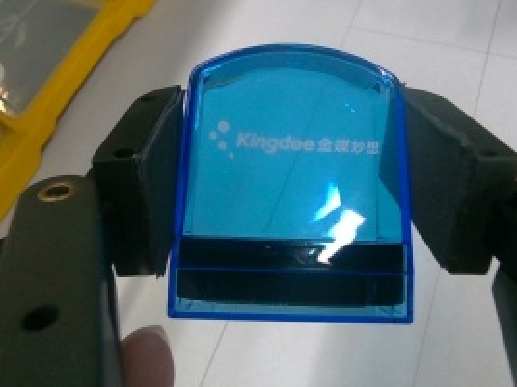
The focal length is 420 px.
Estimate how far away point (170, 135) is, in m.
0.10
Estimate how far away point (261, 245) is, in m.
0.09
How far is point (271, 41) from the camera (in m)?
0.30
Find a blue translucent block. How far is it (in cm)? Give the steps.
Pixel: (292, 247)
Edges: (290, 318), (297, 46)
Size in pixels = √((297 − 290)² + (318 − 46)²) = 272 px
Real size ≈ 6.4 cm
Depth = focal length × real size ÷ size in pixels = 420 × 6.4 ÷ 272 = 9.9 cm
